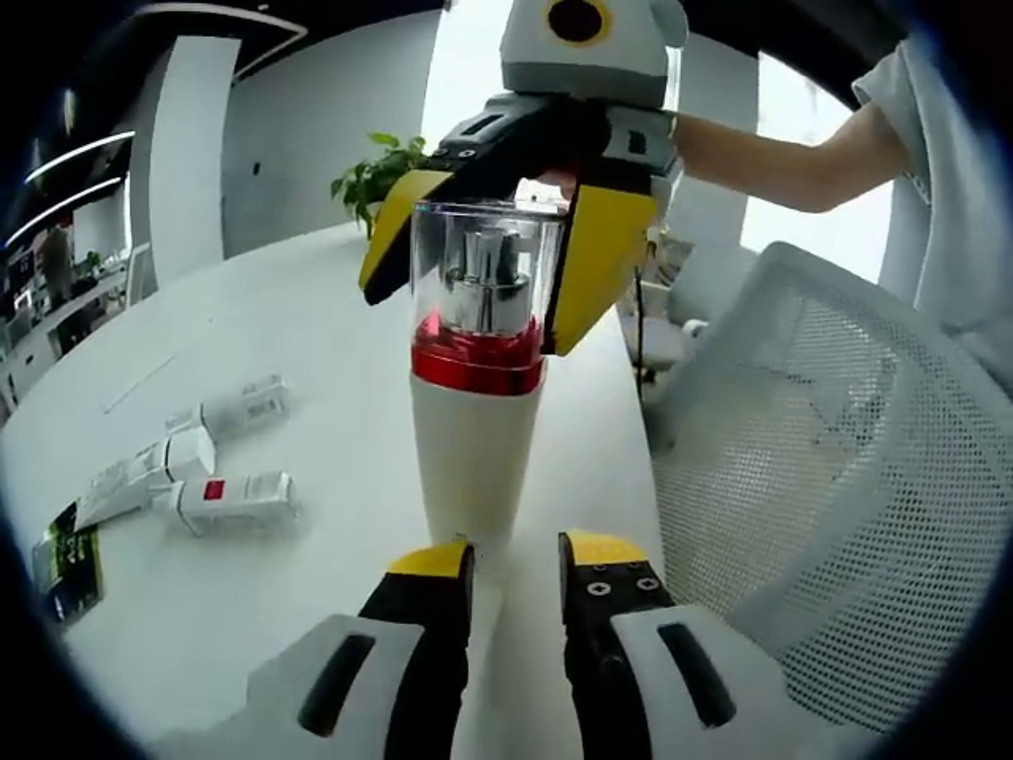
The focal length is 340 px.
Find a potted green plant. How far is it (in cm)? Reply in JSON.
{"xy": [364, 186], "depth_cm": 74.6}
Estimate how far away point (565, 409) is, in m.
0.288
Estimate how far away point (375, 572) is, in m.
0.144
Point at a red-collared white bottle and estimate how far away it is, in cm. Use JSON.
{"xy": [483, 260], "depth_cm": 7.8}
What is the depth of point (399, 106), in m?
1.762
